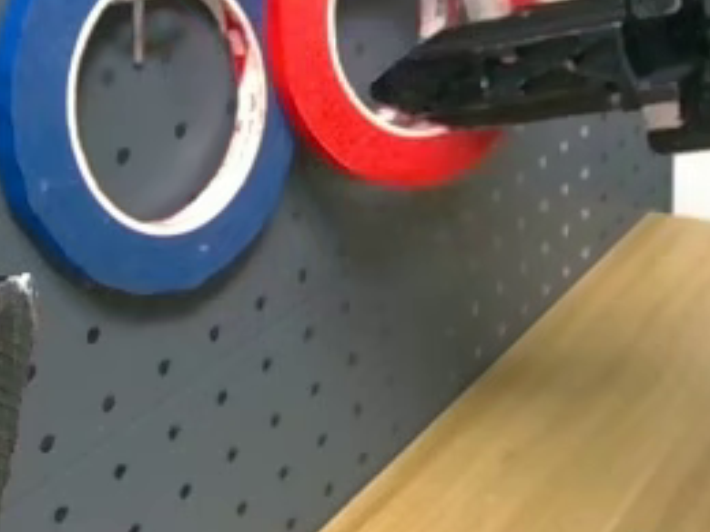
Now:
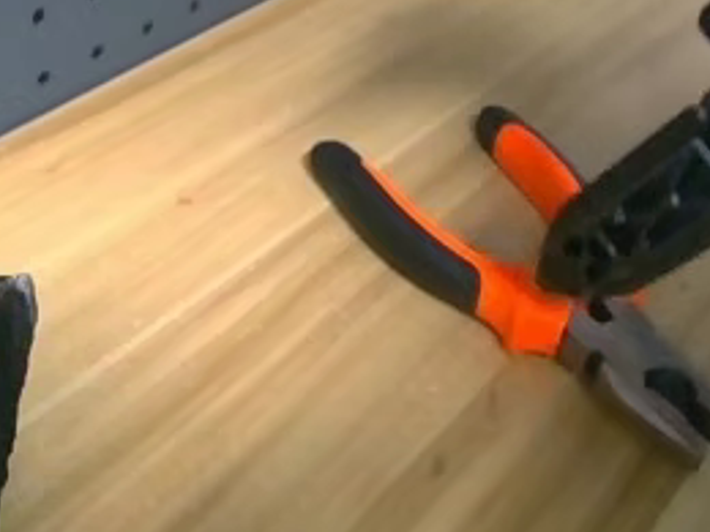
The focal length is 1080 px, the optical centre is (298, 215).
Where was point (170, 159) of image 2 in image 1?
out of view
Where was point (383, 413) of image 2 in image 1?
out of view
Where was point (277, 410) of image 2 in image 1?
out of view
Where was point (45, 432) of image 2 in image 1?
out of view
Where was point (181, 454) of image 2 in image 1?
out of view
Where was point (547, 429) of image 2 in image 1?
out of view
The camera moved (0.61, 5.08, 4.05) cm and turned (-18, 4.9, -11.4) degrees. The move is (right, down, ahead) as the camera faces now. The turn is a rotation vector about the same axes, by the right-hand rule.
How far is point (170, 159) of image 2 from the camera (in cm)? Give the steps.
In image 1: out of view, so can't triangulate
Depth by eye ≈ 36.7 cm
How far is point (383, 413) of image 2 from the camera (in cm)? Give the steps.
In image 1: out of view, so can't triangulate
Depth by eye ≈ 29.8 cm
